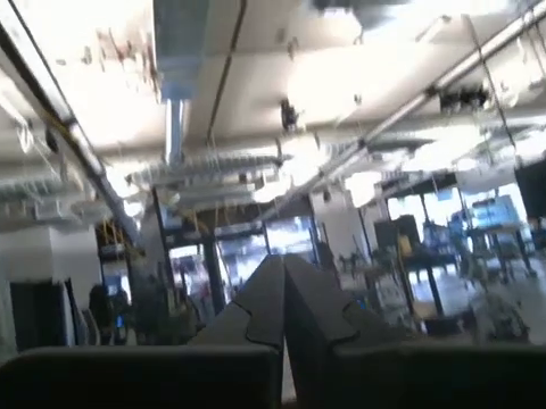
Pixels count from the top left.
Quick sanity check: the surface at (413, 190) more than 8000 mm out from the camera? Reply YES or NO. NO
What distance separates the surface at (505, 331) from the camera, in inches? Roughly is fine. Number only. 117
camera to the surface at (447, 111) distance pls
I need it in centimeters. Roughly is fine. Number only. 453
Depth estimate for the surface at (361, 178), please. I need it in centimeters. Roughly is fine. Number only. 509
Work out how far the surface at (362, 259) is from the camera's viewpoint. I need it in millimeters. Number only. 4780
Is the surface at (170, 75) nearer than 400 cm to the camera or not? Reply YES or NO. YES
